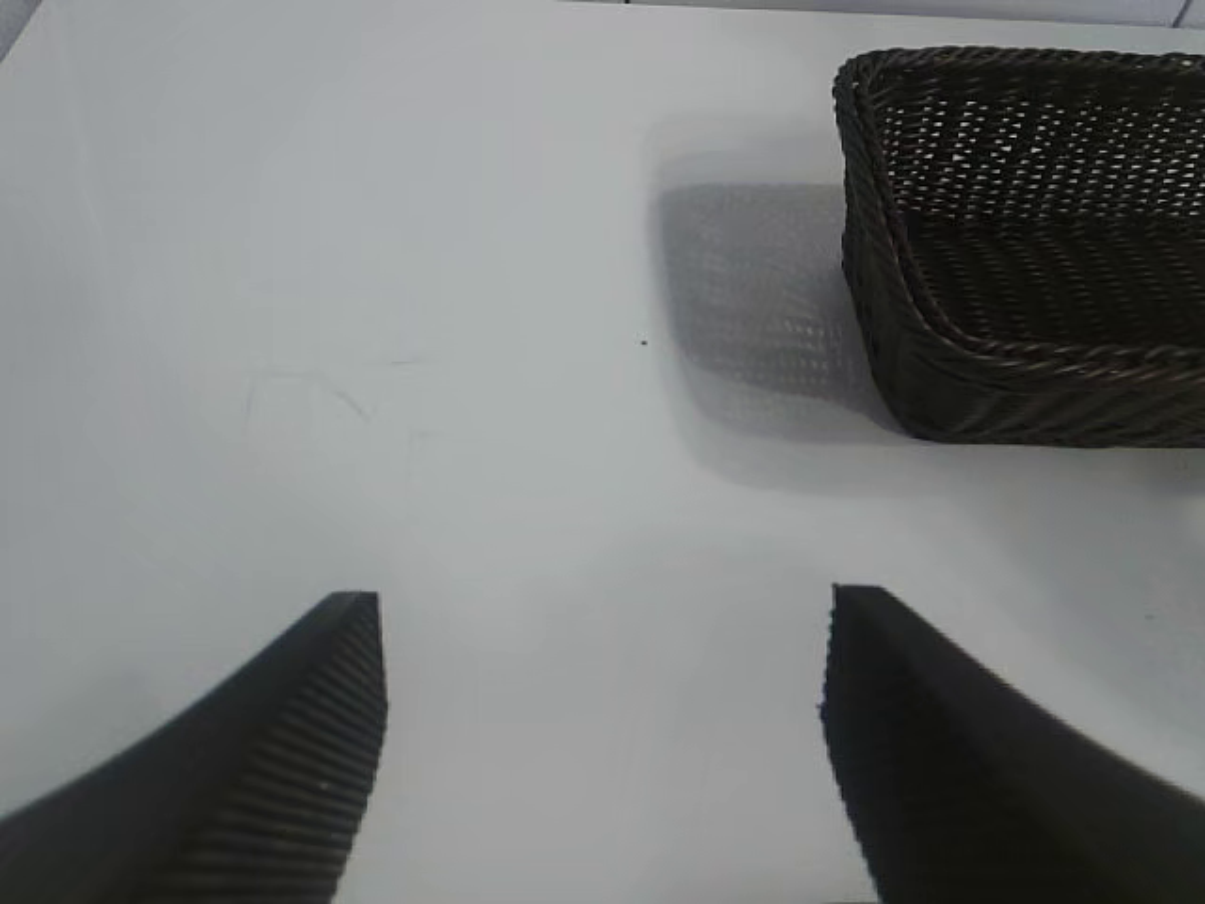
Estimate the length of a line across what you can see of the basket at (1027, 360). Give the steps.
Actual size ≈ 18.7 cm
Edge pixels: (1018, 49), (1018, 443)
Size in pixels = 443 − 49 = 394 px
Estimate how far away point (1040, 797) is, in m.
0.075
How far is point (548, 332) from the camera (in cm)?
47.3
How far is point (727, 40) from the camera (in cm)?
64.2
